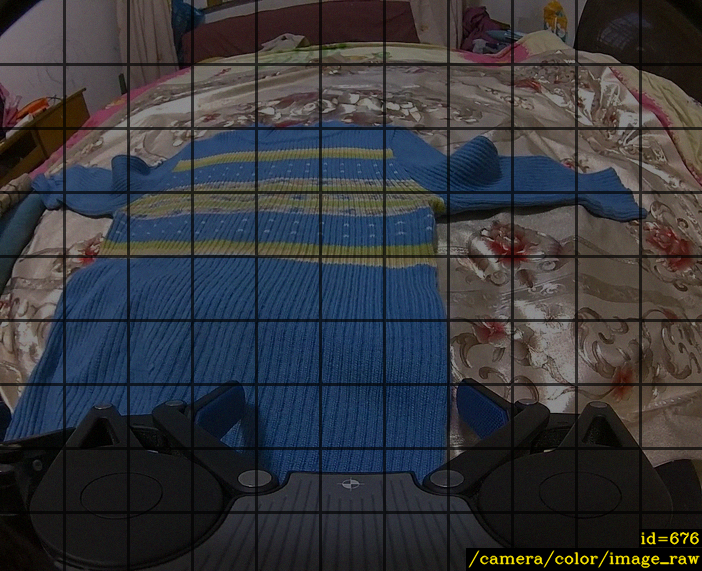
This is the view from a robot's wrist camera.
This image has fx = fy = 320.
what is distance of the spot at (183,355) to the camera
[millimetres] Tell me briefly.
Depth: 166mm.
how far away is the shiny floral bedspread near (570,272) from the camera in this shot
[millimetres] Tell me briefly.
The camera is 202mm from the shiny floral bedspread near (570,272).
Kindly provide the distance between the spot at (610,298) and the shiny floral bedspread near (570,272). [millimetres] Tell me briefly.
Around 39mm.
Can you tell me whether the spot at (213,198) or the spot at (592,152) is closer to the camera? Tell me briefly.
The spot at (213,198) is closer to the camera.
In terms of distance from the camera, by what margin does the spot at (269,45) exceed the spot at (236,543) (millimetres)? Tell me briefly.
The spot at (269,45) is farther by 1405mm.
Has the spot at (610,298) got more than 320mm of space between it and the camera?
no
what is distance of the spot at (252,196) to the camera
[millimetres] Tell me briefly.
That's 292mm.
